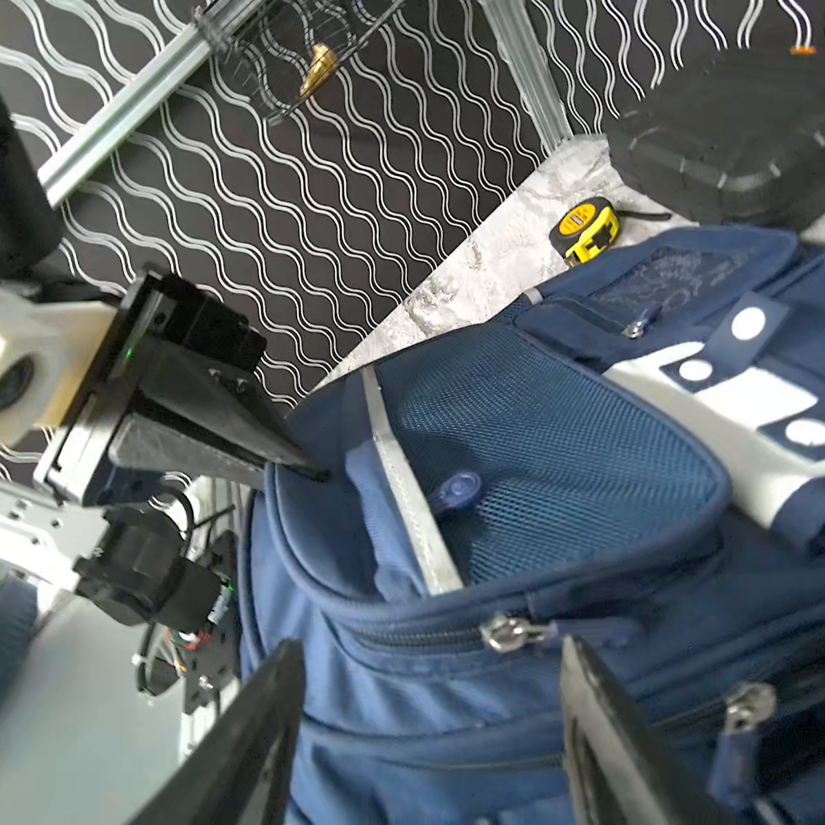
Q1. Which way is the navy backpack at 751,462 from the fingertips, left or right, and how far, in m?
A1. right: 0.126 m

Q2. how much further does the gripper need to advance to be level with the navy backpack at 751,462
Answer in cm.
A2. approximately 9.5 cm

